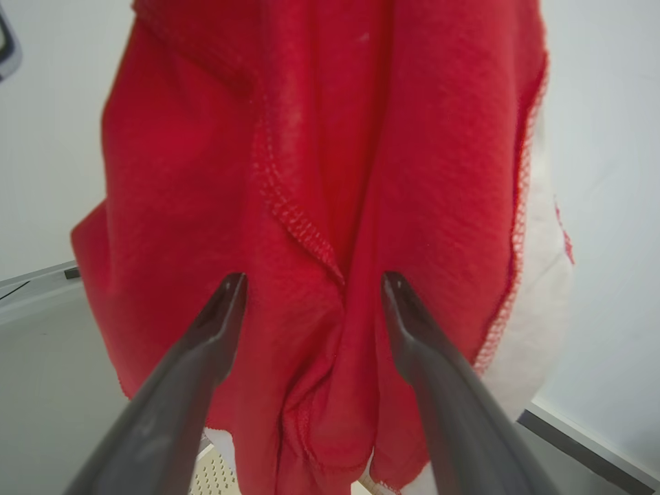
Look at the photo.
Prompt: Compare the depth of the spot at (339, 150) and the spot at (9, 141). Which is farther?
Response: spot at (9, 141)

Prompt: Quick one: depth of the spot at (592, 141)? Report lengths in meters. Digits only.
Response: 0.454

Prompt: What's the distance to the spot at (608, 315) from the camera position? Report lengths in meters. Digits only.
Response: 0.487

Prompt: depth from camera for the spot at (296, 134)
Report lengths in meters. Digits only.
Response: 0.099

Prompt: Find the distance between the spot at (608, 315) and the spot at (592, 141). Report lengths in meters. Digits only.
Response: 0.257

